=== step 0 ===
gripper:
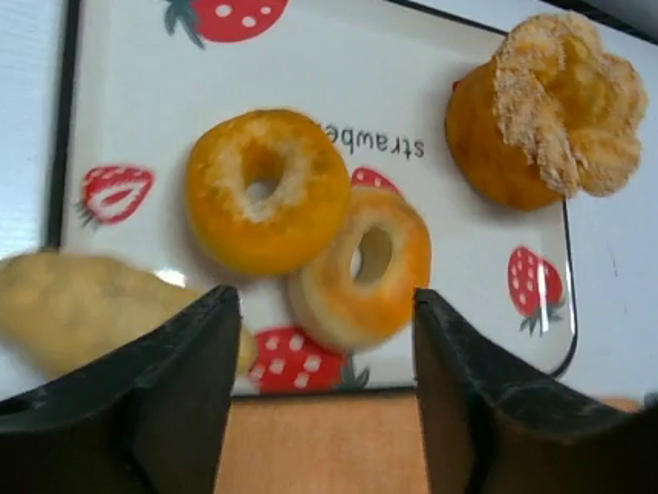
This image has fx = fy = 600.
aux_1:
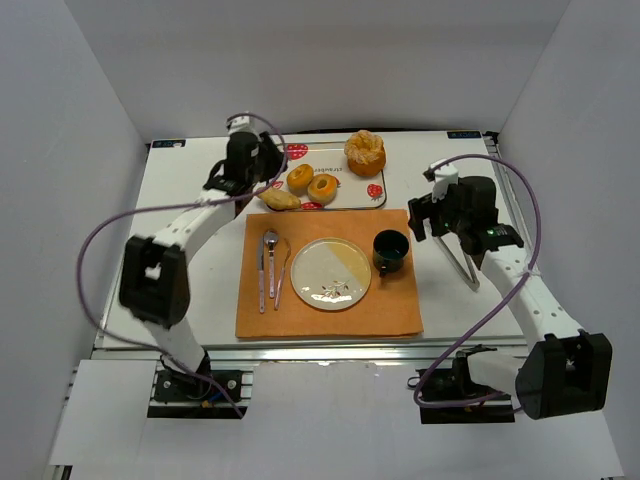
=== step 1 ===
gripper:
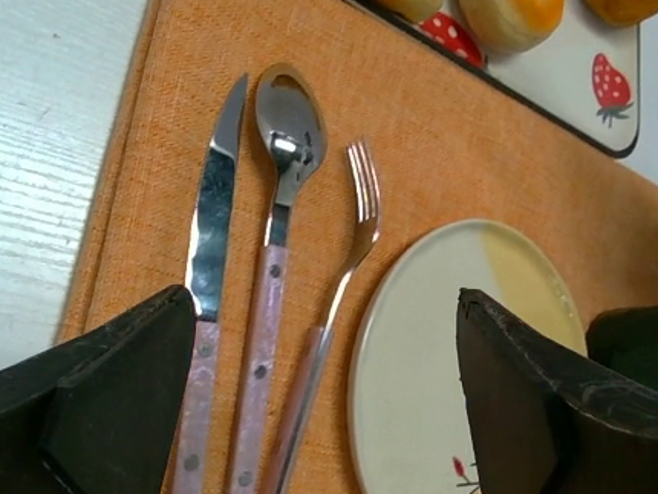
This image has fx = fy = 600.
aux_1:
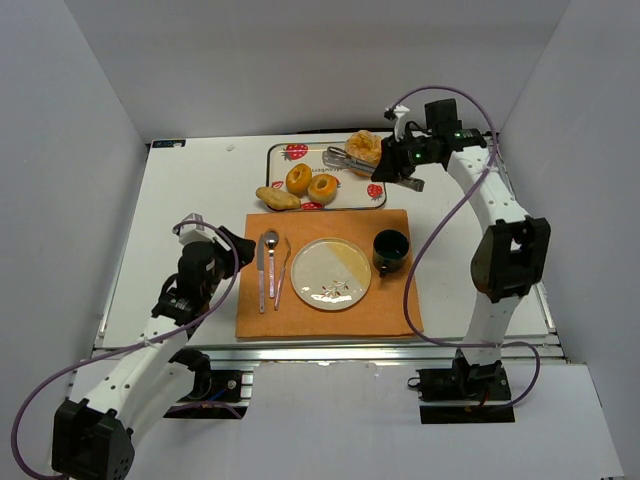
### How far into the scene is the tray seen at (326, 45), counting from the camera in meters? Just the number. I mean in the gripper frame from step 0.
0.393

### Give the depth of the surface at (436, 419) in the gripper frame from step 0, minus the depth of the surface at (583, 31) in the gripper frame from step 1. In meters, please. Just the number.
-0.389

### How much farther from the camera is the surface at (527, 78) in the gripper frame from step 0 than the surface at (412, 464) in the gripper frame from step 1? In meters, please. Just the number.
0.048

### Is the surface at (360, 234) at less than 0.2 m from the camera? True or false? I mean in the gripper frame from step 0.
false

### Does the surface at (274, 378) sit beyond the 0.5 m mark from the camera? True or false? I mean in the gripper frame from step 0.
false

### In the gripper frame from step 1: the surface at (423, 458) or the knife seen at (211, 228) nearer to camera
knife seen at (211, 228)

